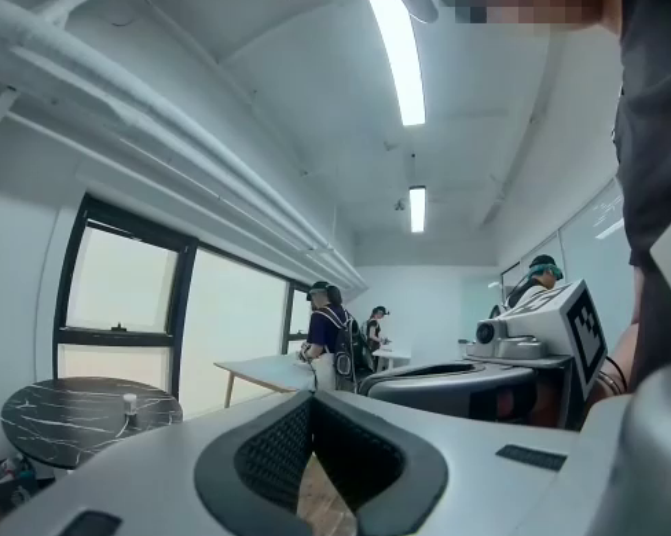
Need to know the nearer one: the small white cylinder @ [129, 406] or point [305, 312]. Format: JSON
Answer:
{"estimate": "small white cylinder @ [129, 406]"}
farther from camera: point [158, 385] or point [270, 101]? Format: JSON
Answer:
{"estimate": "point [270, 101]"}
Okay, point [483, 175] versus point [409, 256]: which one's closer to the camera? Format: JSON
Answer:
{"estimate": "point [483, 175]"}
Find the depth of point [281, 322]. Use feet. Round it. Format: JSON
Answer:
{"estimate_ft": 9}
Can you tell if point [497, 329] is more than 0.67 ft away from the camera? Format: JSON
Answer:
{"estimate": false}
